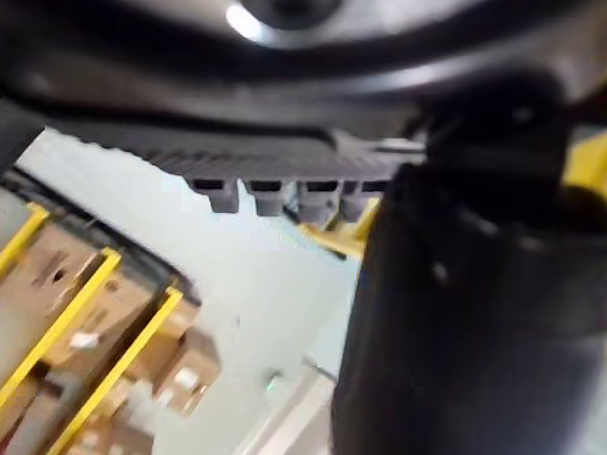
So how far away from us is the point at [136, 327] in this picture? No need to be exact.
131 cm
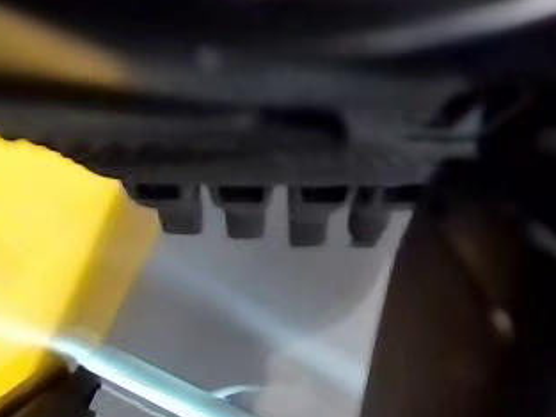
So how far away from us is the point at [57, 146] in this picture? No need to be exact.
7 cm
